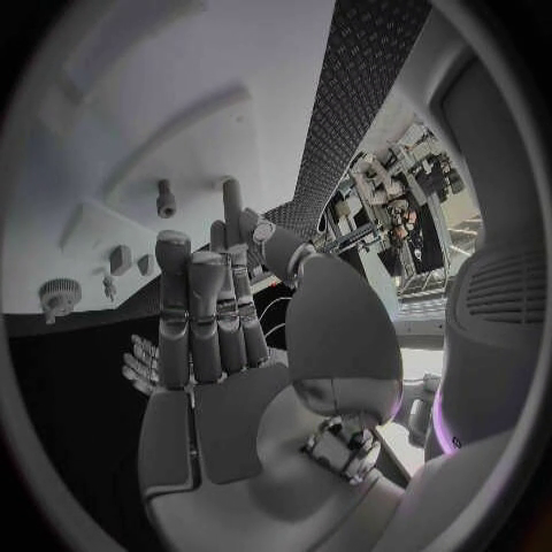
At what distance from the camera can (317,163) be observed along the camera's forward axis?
0.560 feet

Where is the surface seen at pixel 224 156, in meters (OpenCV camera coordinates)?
(-0.034, -0.068, 0.095)

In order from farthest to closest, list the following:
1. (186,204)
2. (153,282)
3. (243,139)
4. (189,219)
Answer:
(153,282) → (189,219) → (186,204) → (243,139)

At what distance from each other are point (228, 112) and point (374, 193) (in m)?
2.492

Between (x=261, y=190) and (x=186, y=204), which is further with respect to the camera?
(x=261, y=190)

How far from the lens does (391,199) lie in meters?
1.785

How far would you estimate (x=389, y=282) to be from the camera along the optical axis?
8.296 feet

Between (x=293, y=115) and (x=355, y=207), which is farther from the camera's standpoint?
(x=355, y=207)

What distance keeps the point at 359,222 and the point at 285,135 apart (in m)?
1.407

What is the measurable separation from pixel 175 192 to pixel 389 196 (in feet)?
8.543

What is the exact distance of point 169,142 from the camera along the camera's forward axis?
6.3 cm

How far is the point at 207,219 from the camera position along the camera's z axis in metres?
0.160

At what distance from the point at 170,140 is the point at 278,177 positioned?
0.389ft

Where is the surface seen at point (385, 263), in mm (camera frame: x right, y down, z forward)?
(2083, -164, 2383)

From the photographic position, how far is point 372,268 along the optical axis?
101.85 inches

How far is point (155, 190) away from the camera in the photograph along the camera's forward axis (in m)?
0.084

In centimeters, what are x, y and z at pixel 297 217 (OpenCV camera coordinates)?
(5.3, -9.7, 31.4)

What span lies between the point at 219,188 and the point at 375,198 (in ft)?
8.067

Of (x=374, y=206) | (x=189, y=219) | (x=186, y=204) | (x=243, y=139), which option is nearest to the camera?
(x=243, y=139)

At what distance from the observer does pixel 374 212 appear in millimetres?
2196

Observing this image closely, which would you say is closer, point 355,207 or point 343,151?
point 343,151

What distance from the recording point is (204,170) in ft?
0.314

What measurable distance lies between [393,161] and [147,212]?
8.619 feet
